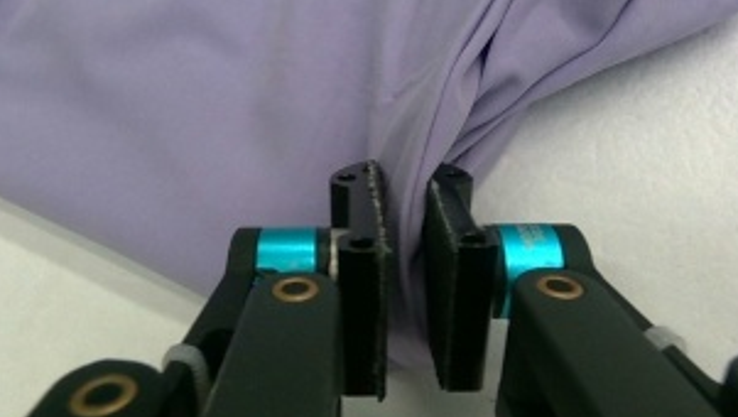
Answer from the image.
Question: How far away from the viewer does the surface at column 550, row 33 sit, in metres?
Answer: Roughly 0.105 m

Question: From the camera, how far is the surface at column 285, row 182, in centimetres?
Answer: Roughly 11.1 cm

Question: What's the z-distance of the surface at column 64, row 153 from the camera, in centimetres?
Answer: Roughly 13.5 cm

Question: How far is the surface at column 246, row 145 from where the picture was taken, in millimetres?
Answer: Roughly 117 mm

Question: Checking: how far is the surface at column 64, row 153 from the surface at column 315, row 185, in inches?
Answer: Roughly 2.9 in

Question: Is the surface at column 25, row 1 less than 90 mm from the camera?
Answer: No

